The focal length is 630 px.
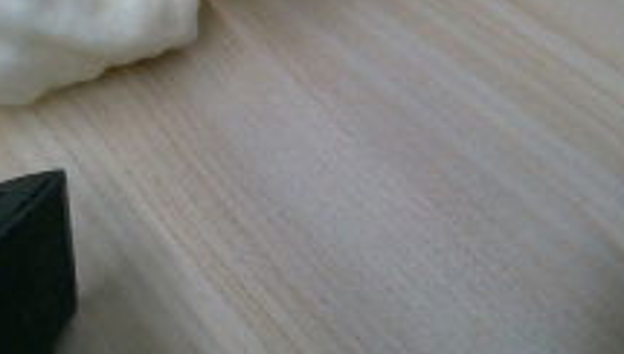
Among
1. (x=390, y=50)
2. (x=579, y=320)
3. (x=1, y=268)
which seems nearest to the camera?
(x=1, y=268)

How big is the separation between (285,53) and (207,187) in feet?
0.10

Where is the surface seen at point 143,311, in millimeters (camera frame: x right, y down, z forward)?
(-26, 21, 99)

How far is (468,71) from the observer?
118 mm

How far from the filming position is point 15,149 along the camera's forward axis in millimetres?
110

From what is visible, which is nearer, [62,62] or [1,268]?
[1,268]

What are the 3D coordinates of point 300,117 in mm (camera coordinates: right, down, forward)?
(-2, -11, 113)

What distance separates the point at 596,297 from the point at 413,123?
0.134 feet

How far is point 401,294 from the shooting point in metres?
0.10

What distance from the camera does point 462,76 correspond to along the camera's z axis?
0.385 feet

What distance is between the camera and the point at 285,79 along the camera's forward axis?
117 millimetres

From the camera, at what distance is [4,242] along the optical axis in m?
0.07

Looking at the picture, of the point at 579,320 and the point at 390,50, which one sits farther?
the point at 390,50

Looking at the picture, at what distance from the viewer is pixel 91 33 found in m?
0.10

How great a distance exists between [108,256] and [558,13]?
0.315 feet

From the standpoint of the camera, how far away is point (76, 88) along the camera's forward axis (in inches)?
4.56

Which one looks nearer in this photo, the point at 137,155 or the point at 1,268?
the point at 1,268

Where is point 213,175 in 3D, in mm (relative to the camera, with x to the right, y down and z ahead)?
(-17, 0, 108)

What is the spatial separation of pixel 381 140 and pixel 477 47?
0.092 feet

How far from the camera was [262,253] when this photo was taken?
0.10 m

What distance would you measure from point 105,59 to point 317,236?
0.05m

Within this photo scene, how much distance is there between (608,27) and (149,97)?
8.9cm

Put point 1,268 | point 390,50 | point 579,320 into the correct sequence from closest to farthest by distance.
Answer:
point 1,268
point 579,320
point 390,50
